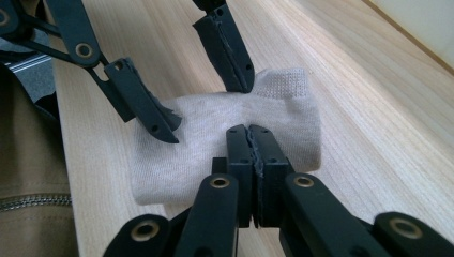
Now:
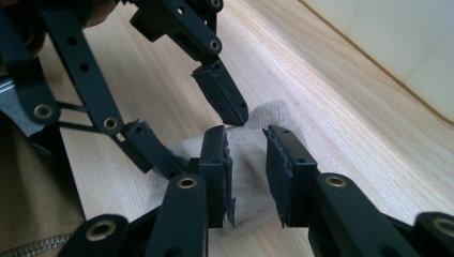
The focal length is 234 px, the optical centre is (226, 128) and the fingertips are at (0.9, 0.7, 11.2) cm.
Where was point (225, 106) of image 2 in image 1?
[227, 65]
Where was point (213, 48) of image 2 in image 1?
out of view
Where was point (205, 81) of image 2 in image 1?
[207, 34]
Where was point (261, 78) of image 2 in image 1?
[274, 45]
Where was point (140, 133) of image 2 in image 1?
[121, 69]
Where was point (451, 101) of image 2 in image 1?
out of view
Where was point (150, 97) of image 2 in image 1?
[151, 57]
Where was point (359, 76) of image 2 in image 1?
[386, 49]
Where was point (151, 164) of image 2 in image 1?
[133, 112]
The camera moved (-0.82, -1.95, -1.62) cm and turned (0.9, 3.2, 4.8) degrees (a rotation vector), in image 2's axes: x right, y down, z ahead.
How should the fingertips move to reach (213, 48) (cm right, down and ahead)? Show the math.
Match in image 1: out of view, so can't triangulate
Depth by eye ≈ 12.0 cm
Right of the camera = (x − centre x) × depth / focal length = (213 − 226) × 12.0 / 234 = -0.7 cm
Down from the camera = (y − centre y) × depth / focal length = (48 − 128) × 12.0 / 234 = -4.1 cm
From the fingertips = (right, down, depth) − fingertips = (-0.7, -4.1, 12.0) − (0.9, 0.7, 11.2) = (-1.6, -4.8, 0.8) cm
Would the fingertips close on that exact spot? no
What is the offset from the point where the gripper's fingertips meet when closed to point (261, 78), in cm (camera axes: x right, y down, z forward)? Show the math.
Match in image 1: (274, 45)
Lens distortion: small
With the camera's turn undone = (274, 45) rotated by (-0.9, -3.2, -4.8) degrees = (253, 47)
Shift in y = 47 − 78 = -31 px
Pixels from centre = 47 − 128 = -81 px
Depth = (focal length × move down − pixels from centre × move ahead) / shift = (234 × (-1.95) − (-81) × (-1.62)) / (-31) = (-456.3 − 131.22) / (-31) = -587.52 / (-31) = 19.0 cm
Right of the camera = (x − centre x) × depth / focal length = (261 − 226) × 19.0 / 234 = 2.8 cm
Down from the camera = (y − centre y) × depth / focal length = (78 − 128) × 19.0 / 234 = -4.1 cm
From the fingertips = (right, down, depth) − fingertips = (2.8, -4.1, 19.0) − (0.9, 0.7, 11.2) = (1.9, -4.8, 7.8) cm
Would the fingertips close on that exact spot? no
